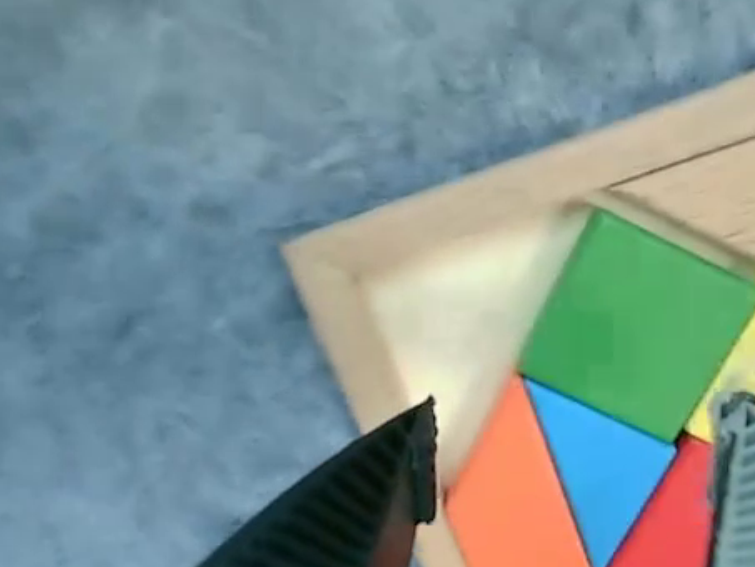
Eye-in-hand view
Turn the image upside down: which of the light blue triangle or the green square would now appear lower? the green square
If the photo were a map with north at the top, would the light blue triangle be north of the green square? no
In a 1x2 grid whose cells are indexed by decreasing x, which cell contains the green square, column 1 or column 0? column 0
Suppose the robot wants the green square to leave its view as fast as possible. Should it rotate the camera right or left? left
